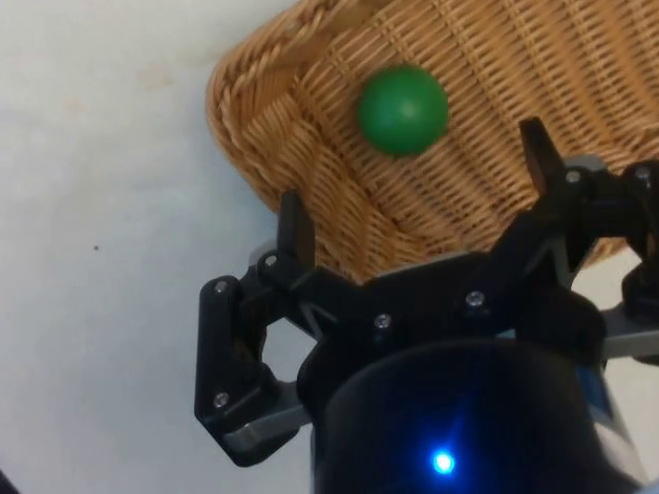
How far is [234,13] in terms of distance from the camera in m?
0.325

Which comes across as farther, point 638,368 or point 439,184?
point 638,368

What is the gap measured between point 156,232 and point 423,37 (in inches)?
7.67

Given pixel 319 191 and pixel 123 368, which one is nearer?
pixel 319 191

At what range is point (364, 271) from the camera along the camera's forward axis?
1.117ft

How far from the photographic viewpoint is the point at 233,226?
389mm

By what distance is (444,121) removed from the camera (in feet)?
1.051

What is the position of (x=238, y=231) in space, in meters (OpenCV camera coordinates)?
(-0.056, -0.010, 0.391)

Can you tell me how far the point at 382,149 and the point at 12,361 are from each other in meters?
0.307

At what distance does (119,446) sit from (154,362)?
0.305 feet

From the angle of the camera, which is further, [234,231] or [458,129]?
[234,231]

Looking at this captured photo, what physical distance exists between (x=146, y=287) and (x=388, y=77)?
0.691 ft

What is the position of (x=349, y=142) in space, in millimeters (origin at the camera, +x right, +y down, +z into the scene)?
(11, -56, 342)

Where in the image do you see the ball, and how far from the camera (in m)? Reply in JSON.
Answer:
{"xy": [403, 110], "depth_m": 0.307}

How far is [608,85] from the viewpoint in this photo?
1.070 feet

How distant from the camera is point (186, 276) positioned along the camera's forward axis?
40.9cm

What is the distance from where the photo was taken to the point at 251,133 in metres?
0.299

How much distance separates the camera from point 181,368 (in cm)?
44.9
